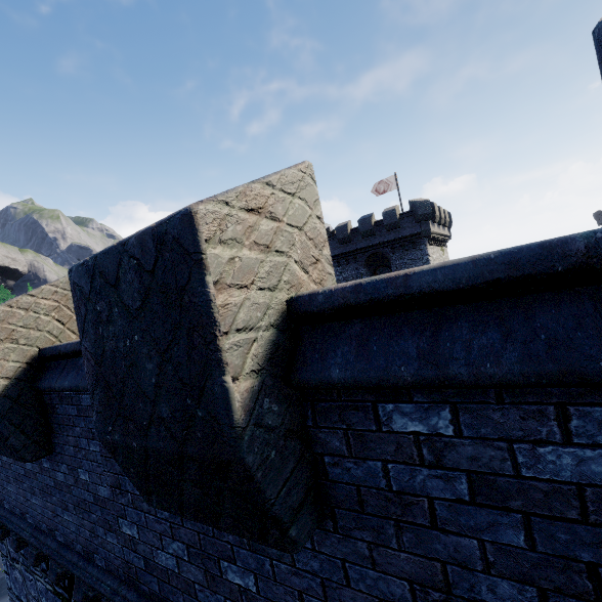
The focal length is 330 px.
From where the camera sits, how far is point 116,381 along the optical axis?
6.59 feet

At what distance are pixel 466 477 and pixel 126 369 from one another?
72.3 inches

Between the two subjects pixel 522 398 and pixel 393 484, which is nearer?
pixel 522 398

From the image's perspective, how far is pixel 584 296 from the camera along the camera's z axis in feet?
3.87

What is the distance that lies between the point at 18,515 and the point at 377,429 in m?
6.61

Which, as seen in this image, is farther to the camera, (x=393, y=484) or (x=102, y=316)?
(x=102, y=316)

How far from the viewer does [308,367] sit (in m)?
1.76

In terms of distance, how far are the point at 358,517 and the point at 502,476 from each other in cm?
79

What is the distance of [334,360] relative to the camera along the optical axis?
1685 mm

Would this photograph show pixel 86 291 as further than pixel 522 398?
Yes

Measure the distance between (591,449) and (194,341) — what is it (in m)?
1.63

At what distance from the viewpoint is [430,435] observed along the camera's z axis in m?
1.50

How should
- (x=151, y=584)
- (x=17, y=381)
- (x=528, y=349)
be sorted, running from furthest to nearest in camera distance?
(x=17, y=381) → (x=151, y=584) → (x=528, y=349)

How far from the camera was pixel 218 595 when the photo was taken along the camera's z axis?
2561mm

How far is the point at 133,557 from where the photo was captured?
10.8 ft

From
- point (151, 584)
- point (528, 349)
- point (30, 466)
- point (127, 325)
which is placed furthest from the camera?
point (30, 466)

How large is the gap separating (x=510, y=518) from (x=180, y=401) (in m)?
1.55

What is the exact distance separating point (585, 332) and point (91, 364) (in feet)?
8.50

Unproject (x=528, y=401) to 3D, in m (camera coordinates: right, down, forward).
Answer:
(0.89, 0.39, 1.27)

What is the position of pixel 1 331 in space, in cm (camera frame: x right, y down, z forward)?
(-351, 35, 395)

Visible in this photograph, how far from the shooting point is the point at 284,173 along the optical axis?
83.9 inches

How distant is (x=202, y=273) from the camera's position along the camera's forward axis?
1492mm

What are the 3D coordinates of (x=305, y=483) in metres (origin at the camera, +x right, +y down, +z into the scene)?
(0.03, 0.99, 1.80)
